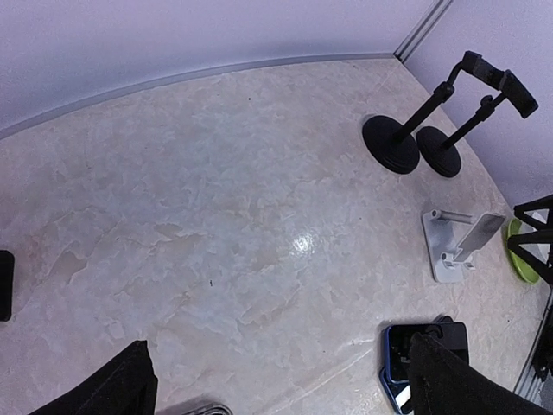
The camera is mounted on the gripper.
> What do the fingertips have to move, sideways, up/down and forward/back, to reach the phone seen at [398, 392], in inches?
right by 5.4, down by 9.0 and forward by 4.0
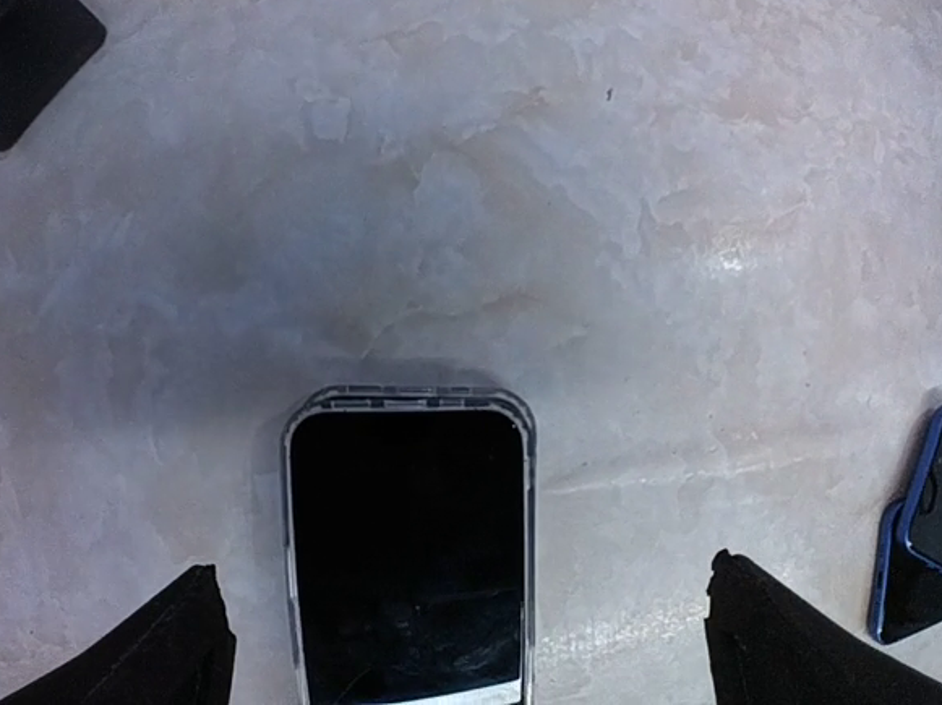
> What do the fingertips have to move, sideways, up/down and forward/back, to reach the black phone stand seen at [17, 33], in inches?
left by 6.9, up by 4.7 and forward by 5.1
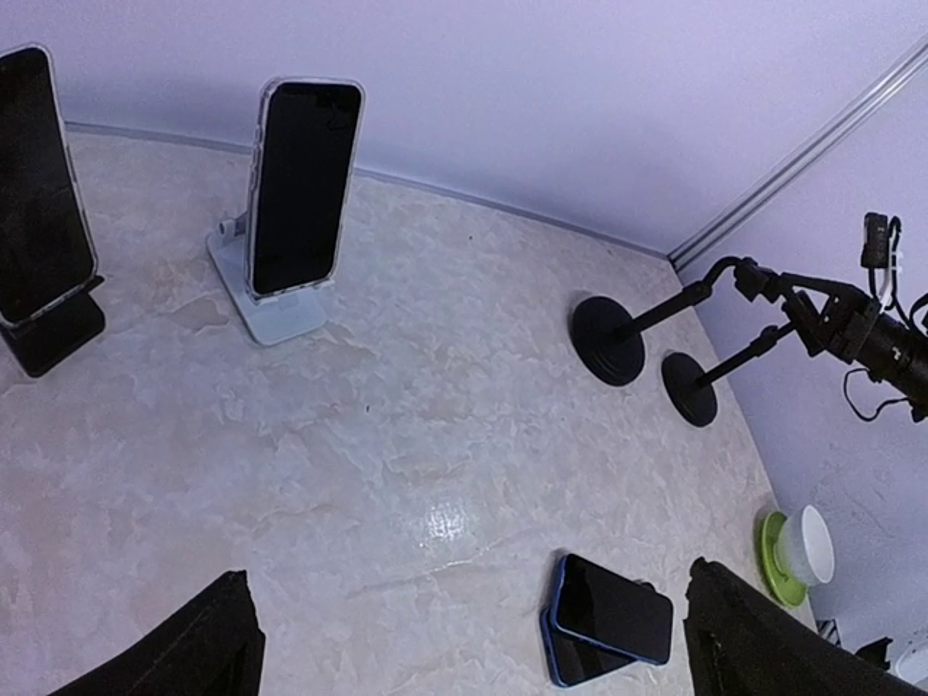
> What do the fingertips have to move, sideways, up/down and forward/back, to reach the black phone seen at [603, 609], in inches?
right by 4.6, down by 11.1 and forward by 7.4
